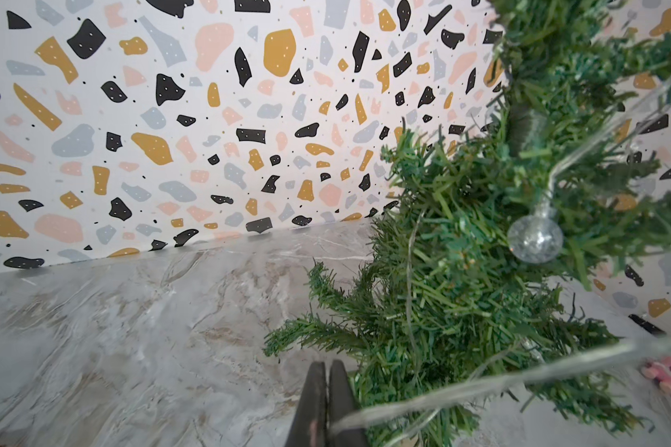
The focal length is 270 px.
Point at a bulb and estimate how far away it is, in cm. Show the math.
Position in the image: (535, 235)
Edges: (535, 214), (535, 263)
Span in pixels = 263 − 214 = 49 px
Physical span ≈ 1.7 cm
Depth = focal length × physical span ÷ span in pixels = 270 × 1.7 ÷ 49 = 9.4 cm
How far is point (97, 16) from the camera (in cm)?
34.2
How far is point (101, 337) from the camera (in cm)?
38.3
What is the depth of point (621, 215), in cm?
9.7
